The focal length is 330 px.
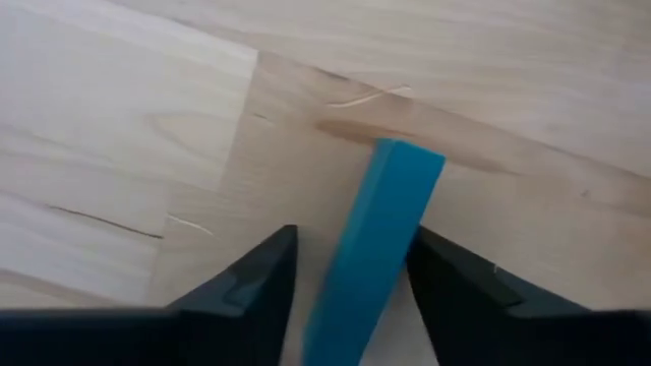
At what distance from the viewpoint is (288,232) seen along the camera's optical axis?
3.69 inches

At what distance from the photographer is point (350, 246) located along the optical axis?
0.088 m

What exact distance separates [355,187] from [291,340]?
56 mm

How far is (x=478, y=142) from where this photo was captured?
0.097 metres

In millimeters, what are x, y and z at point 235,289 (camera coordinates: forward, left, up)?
(63, 17, -20)

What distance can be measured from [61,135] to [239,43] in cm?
6.1

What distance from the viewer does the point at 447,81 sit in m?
0.094

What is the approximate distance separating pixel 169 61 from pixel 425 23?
74 millimetres

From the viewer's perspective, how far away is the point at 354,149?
9.8 cm

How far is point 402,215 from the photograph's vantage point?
0.085 m

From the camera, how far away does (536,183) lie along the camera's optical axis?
0.099m

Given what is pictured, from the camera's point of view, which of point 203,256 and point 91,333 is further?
point 203,256

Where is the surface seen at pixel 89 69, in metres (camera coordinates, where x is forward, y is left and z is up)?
(0.096, 0.069, 0.033)

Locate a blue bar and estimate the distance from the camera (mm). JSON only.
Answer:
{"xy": [378, 244], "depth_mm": 86}

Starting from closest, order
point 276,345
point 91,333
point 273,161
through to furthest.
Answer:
point 91,333 → point 276,345 → point 273,161

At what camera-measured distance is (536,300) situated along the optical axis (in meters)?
0.060

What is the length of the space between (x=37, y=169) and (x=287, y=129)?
79 mm
